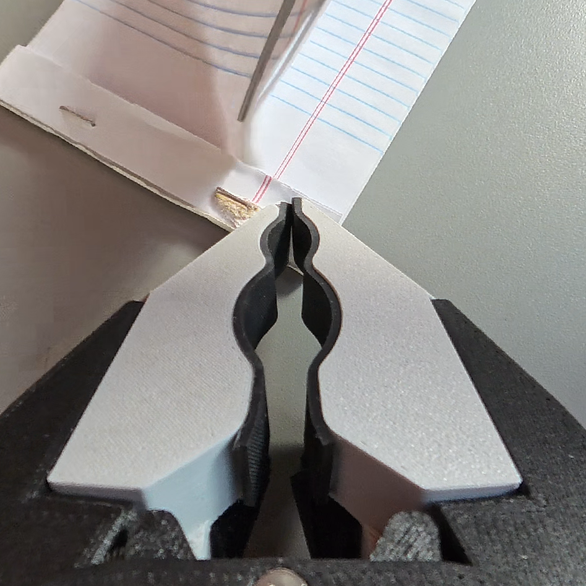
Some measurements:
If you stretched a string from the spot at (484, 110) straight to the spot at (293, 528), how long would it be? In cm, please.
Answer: 14.2 cm.
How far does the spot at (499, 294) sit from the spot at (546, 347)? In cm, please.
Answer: 2.0 cm.
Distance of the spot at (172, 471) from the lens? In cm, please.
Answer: 6.8 cm.
